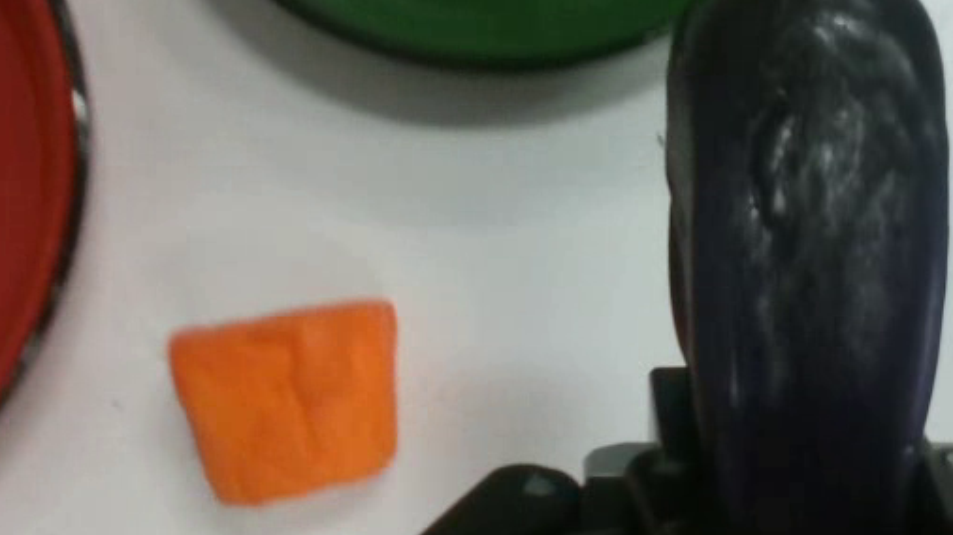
Q: Does the orange block at pixel (287,394) surpass 2.4 cm in width? (yes/no)
A: Yes
Q: Based on this photo, what's the distance between the dark purple eggplant at pixel (807,130) and the orange block at pixel (287,394)? (in cm) Number only.
A: 20.3
